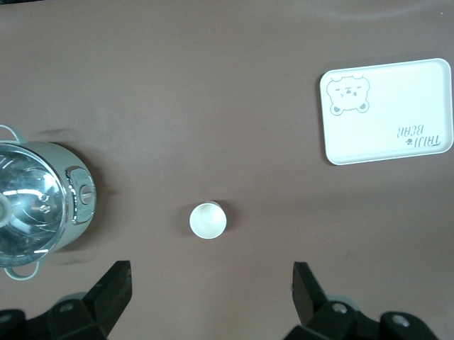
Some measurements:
Cropping in from just one edge, from which edge, bottom or top, would the bear drawing survive longer than the cup? Answer in JSON. -> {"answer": "bottom"}
Going sideways from the left border of the picture to the bear drawing, would the path cross the cup's horizontal position? Answer in JSON. -> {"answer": "yes"}
Rotating the picture 90 degrees counterclockwise, which would sit farther left, the bear drawing or the cup? Answer in JSON. -> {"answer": "the bear drawing"}
If a divider were set up midway between the bear drawing and the cup, which compartment would the bear drawing end up in, from the camera's view: right or left? Answer in JSON. -> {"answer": "right"}
